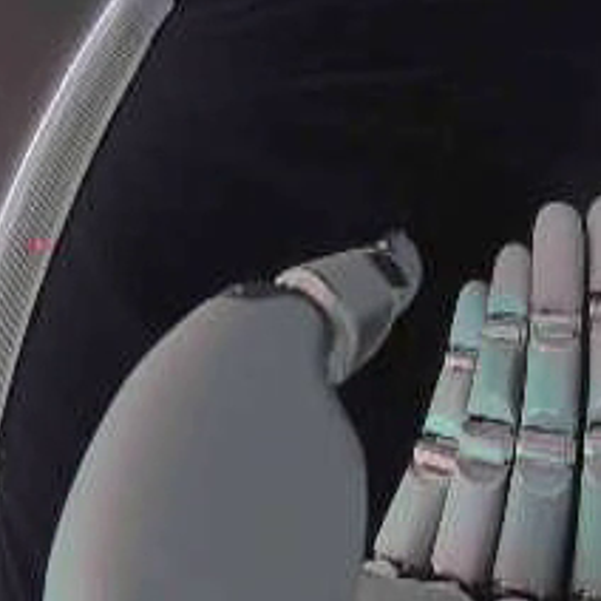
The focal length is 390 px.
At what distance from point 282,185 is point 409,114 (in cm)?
27.4

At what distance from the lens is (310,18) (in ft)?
3.097

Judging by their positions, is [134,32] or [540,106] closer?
[540,106]

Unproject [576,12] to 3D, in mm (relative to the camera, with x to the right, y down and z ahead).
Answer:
(527, -484, 571)

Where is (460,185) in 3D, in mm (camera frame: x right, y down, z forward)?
(257, -156, 587)

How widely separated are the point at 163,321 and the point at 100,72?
38.96 inches

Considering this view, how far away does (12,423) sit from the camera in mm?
1061

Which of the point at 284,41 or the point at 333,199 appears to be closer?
the point at 333,199

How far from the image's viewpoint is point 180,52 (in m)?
1.245

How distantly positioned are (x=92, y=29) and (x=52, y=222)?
0.600m

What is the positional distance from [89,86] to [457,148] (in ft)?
4.317

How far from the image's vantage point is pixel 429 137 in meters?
0.647

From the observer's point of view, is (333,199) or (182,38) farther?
(182,38)

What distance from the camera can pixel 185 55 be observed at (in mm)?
1213

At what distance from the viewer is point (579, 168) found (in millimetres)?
491

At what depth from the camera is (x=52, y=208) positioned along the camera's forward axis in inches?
47.94

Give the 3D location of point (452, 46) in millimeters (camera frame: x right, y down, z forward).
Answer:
(294, -423, 692)

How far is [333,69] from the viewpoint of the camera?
32.62 inches

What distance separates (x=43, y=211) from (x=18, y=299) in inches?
10.02

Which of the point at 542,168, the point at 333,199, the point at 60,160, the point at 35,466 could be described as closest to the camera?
the point at 542,168

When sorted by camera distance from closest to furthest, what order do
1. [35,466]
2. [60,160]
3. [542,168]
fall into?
[542,168]
[35,466]
[60,160]

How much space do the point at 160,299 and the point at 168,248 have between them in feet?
0.345

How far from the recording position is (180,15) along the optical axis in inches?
54.72
